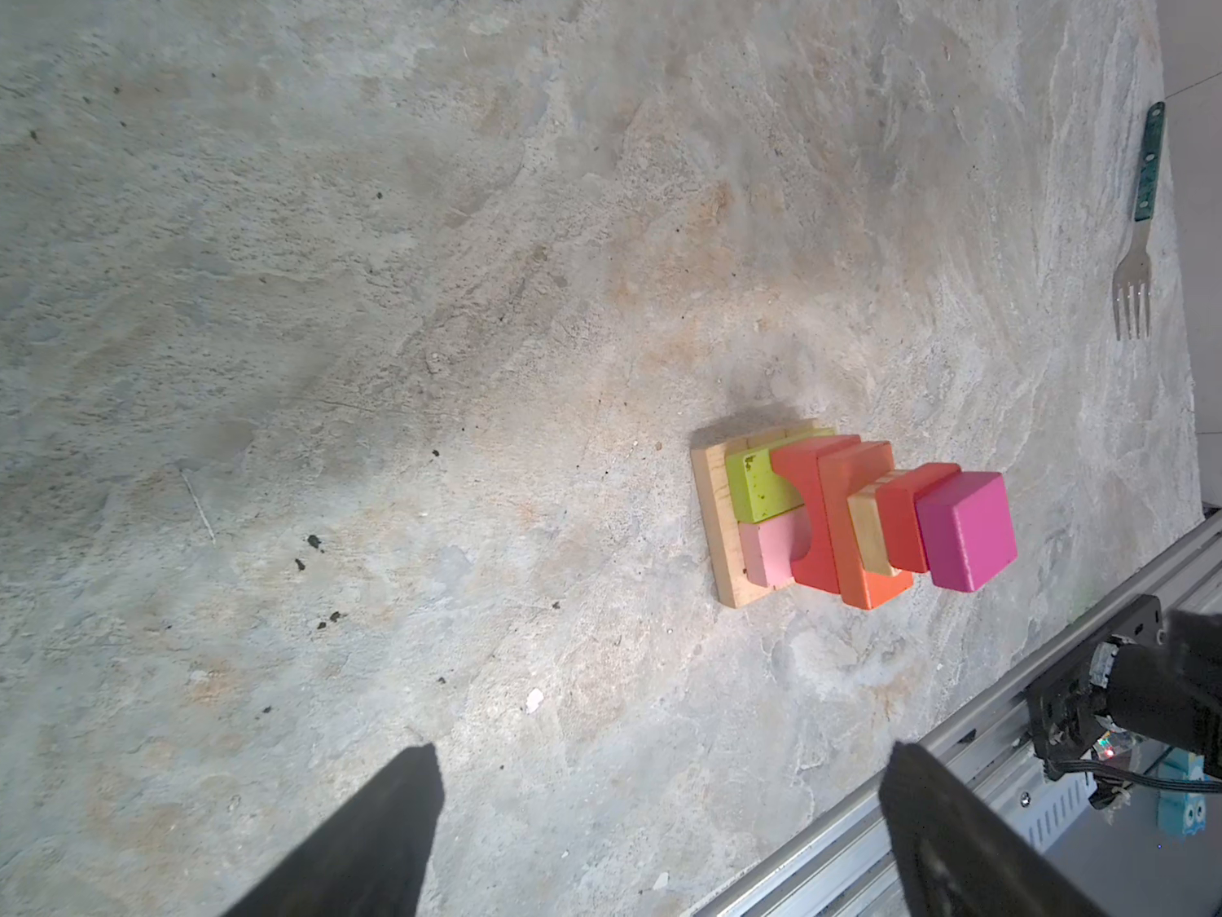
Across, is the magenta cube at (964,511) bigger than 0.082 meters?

No

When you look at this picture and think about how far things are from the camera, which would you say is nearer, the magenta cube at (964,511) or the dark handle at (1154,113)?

magenta cube

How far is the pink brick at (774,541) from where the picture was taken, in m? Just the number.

0.255

